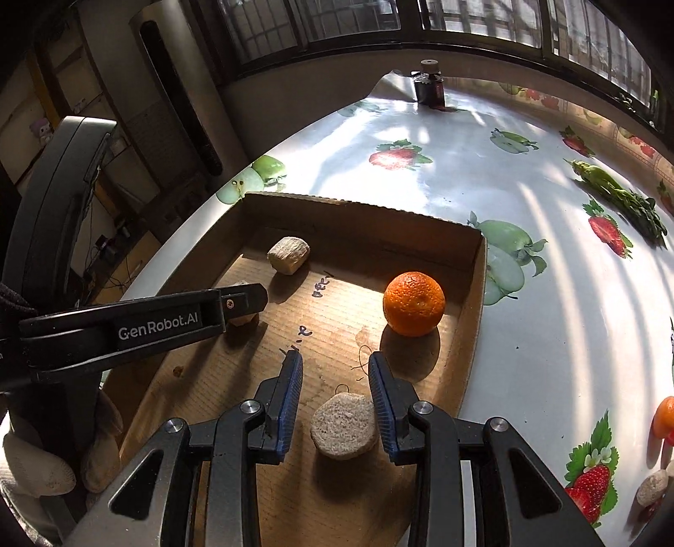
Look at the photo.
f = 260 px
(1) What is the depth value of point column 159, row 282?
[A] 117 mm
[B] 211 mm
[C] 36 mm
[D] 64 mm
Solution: B
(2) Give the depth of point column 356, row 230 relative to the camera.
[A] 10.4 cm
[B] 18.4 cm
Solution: B
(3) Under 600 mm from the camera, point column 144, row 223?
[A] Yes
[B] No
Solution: B
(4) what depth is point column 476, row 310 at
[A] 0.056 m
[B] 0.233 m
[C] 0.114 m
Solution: C
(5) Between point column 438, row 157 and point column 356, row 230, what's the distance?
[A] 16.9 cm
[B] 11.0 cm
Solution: A
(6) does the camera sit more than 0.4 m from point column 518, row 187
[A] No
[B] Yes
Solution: A
